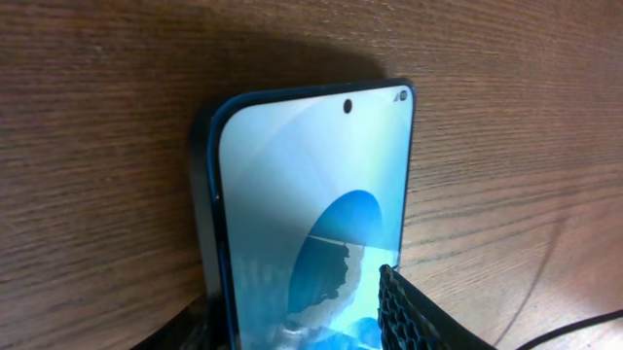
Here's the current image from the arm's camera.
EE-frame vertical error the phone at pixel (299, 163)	1.7 in up
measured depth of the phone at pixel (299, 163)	2.8 in
